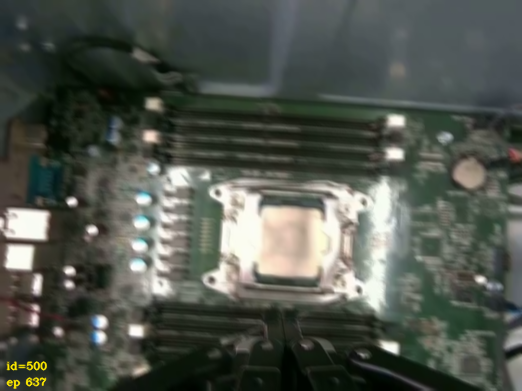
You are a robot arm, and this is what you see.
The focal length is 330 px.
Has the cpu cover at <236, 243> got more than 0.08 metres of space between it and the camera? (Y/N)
Y.

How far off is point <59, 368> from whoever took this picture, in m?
I'd estimate 0.201 metres.

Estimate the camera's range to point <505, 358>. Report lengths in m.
0.199 metres.

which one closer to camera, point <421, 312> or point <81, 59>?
It's point <81, 59>.

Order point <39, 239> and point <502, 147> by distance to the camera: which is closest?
point <39, 239>

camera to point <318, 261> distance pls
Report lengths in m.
It's 0.199 metres away.

